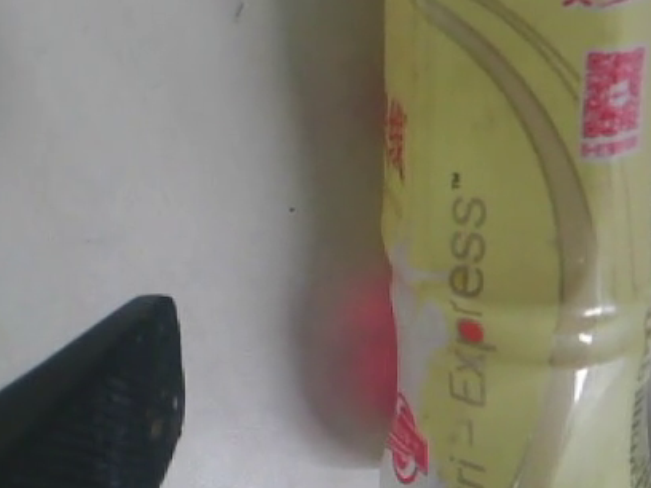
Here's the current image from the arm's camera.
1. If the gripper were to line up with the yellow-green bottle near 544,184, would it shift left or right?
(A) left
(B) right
(B)
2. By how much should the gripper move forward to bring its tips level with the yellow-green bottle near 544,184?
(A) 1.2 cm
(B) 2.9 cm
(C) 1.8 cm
(B)
